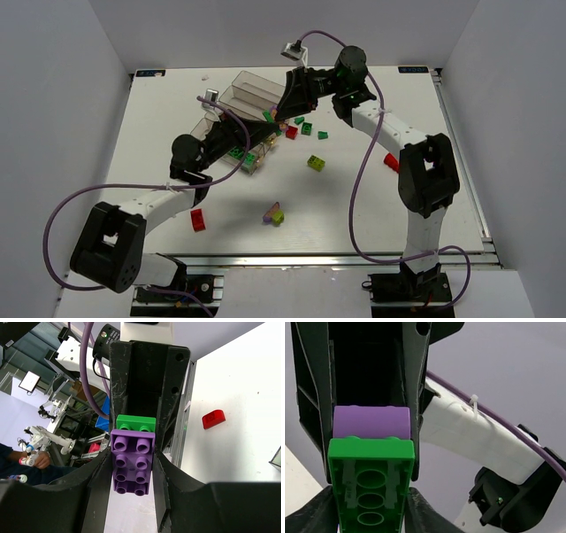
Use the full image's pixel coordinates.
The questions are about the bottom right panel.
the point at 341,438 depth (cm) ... 10.9
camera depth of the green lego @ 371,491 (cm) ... 12.0
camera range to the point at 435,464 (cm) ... 77.7
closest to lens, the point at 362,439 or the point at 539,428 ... point at 362,439
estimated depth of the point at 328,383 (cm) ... 14.5
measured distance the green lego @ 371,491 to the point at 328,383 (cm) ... 6.0
